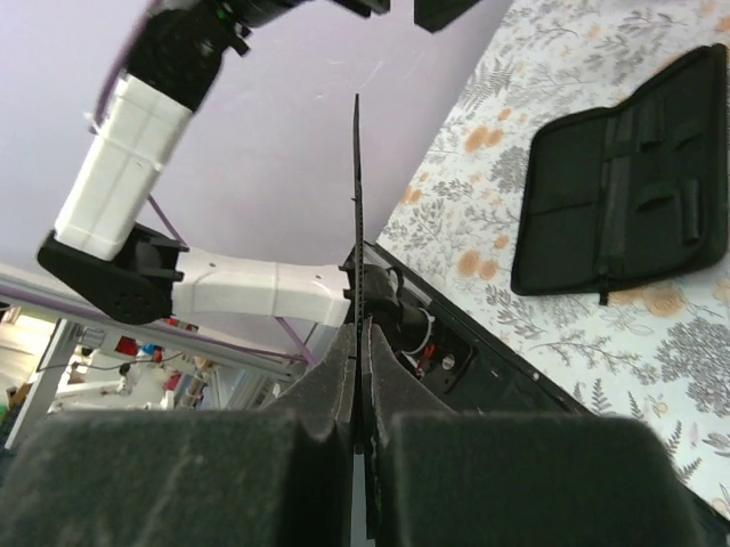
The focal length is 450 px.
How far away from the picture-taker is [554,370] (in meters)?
0.442

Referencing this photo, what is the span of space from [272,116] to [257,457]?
76.8cm

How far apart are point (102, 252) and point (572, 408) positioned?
0.462 metres

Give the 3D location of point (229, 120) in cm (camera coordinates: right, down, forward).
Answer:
(-21.6, -25.3, 71.2)

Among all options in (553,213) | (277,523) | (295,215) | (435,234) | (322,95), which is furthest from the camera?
(295,215)

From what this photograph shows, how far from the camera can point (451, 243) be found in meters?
0.653

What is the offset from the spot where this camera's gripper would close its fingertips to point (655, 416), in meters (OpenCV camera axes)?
(0.234, 0.092, 0.207)

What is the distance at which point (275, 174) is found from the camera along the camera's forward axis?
771 mm

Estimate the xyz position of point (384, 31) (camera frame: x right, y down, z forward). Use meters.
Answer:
(0.033, -0.415, 0.747)

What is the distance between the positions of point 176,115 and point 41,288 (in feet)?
1.683

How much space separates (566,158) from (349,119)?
39.6 centimetres

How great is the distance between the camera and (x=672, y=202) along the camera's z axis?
38.4cm

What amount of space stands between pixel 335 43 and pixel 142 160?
0.478 meters

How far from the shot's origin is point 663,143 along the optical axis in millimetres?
416

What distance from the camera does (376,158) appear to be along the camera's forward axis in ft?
2.709

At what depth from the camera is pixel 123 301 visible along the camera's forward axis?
1.456 feet

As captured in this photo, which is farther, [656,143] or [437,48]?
[437,48]

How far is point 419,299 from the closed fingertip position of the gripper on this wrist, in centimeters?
52.2

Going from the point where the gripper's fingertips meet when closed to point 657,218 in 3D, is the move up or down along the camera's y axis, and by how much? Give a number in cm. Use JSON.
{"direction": "up", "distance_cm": 7.3}

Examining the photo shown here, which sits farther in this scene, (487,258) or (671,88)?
(487,258)

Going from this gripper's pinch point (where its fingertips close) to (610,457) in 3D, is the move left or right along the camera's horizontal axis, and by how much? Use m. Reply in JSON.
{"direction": "right", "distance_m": 0.019}

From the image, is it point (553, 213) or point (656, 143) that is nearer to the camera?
point (656, 143)

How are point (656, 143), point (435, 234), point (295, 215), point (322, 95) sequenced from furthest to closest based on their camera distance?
point (295, 215), point (322, 95), point (435, 234), point (656, 143)

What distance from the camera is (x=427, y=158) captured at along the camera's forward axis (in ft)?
2.619

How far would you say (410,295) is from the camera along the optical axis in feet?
2.242

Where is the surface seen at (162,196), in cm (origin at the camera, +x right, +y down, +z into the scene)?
(-32.7, -13.2, 71.8)
